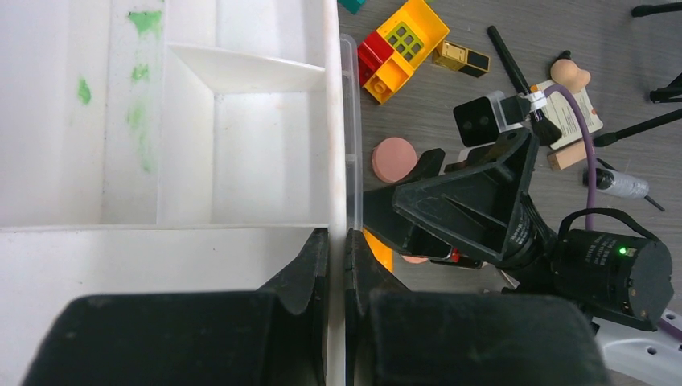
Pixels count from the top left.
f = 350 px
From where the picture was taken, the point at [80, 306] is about 1.3 in away.
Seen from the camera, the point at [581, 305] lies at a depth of 10.5 in.
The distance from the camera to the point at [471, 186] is 9.0 in.
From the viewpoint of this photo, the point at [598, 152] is 21.3 in away.
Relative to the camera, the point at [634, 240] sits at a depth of 9.4 in.
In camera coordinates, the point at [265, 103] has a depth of 8.2 in.
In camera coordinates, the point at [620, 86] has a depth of 22.4 in.
